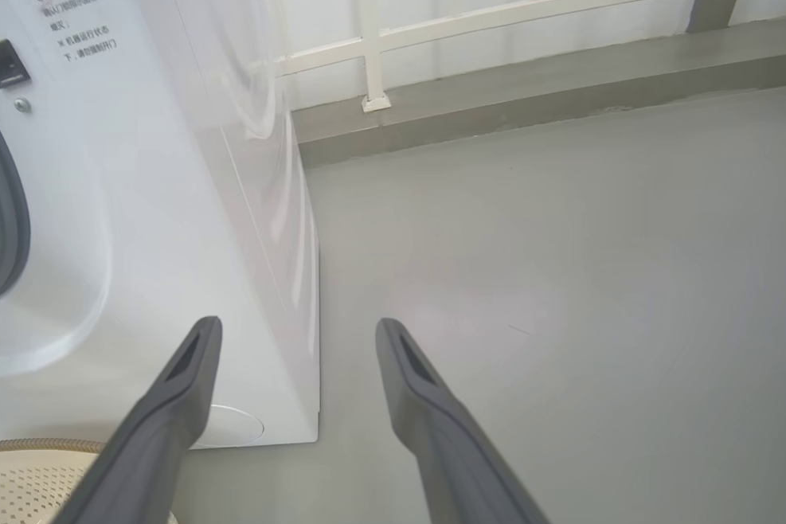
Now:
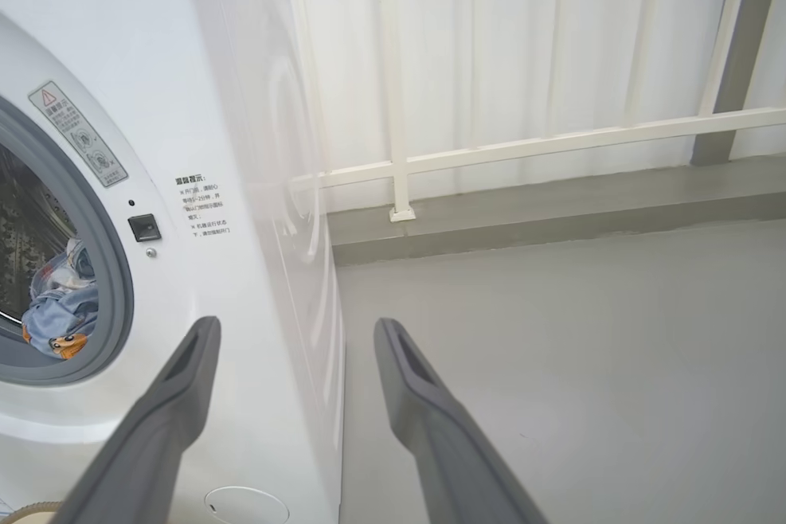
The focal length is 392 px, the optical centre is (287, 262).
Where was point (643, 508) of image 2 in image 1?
[641, 389]
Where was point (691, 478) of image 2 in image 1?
[692, 355]
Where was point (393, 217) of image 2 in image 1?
[365, 106]
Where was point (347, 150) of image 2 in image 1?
[310, 26]
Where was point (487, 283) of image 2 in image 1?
[470, 172]
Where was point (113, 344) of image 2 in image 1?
[14, 249]
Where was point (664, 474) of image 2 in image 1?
[663, 353]
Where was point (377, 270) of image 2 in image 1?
[350, 169]
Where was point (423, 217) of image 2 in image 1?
[399, 104]
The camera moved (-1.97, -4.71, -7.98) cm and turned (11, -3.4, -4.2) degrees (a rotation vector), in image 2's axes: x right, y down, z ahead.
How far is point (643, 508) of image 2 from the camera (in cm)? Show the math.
Same point in image 1: (641, 389)
Lens distortion: too large to triangulate
Depth ≈ 43.6 cm
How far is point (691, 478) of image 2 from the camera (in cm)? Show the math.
Same point in image 1: (692, 355)
Lens distortion: too large to triangulate
Depth ≈ 44.6 cm
